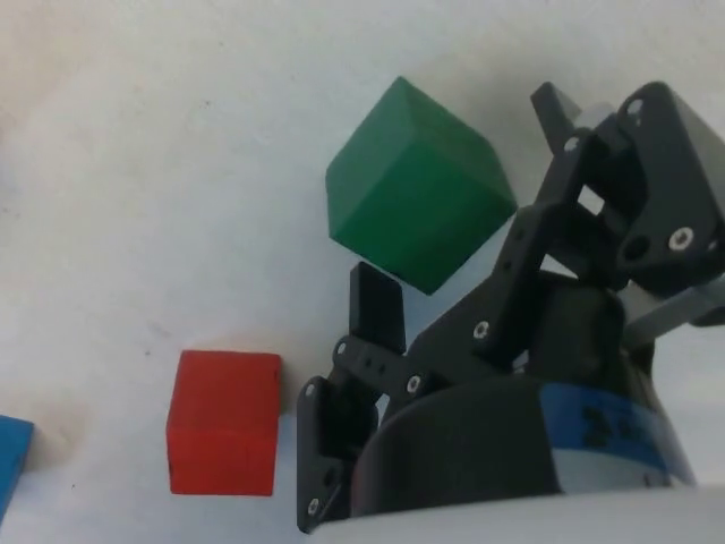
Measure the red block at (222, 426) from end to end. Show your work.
Real span ≈ 6.7 cm
Edge pixels: (220, 494), (225, 353)
Apparent span = √((225 − 220)² + (494 − 353)²) = 141 px
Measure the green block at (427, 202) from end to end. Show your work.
Real span ≈ 6.5 cm
Edge pixels: (348, 142), (481, 244)
Apparent span = √((481 − 348)² + (244 − 142)²) = 168 px
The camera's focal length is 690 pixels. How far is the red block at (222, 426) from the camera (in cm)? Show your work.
Distance = focal length × real span / apparent span = 690 × 6.7 / 141 = 32.8 cm
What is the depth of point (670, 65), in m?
0.263
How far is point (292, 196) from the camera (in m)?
0.288
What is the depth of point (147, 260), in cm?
30.4
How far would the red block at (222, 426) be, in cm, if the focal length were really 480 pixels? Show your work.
Distance = focal length × real span / apparent span = 480 × 6.7 / 141 = 22.8 cm
